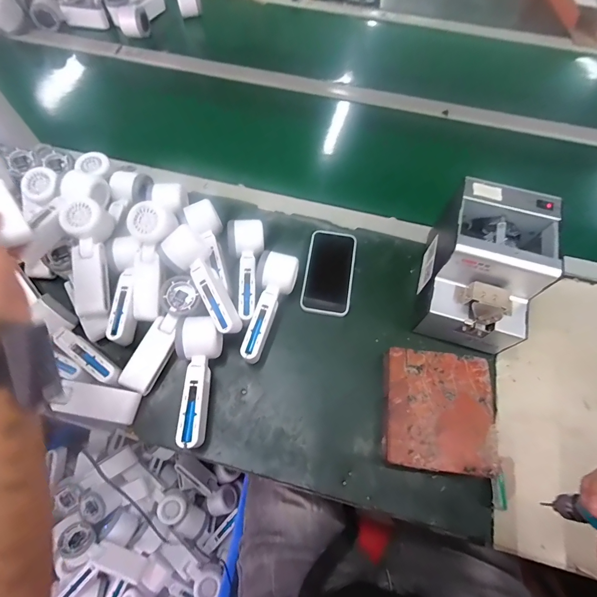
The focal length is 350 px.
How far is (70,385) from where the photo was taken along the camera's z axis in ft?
1.419

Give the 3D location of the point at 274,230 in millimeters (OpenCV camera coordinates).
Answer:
(-41, -112, 573)

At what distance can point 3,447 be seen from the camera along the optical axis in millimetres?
279

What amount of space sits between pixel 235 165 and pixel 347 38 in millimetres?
479

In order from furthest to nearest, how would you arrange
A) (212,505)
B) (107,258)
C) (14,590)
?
1. (212,505)
2. (107,258)
3. (14,590)

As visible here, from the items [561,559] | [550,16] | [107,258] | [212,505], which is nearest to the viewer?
[561,559]

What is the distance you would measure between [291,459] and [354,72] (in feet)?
3.559

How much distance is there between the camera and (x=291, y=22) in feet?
3.078

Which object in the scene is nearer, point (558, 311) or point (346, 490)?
point (346, 490)

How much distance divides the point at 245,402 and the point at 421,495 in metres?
0.250

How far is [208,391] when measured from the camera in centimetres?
45.4

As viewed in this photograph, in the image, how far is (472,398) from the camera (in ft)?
1.429

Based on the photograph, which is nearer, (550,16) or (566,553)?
(566,553)

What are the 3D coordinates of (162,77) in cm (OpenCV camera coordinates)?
(-31.2, -50.9, 79.7)

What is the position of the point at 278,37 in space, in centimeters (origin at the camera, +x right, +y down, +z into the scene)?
(-5.6, -73.8, 97.9)

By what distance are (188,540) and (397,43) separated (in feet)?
4.377

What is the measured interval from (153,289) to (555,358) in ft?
1.931

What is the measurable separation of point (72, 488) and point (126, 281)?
1.575 feet

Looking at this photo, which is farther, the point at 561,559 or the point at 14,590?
the point at 561,559

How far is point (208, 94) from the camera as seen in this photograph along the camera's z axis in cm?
81.4

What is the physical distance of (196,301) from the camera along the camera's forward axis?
1.557ft

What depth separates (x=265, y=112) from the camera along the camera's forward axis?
2.678 ft

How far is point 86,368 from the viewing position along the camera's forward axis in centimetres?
44.0
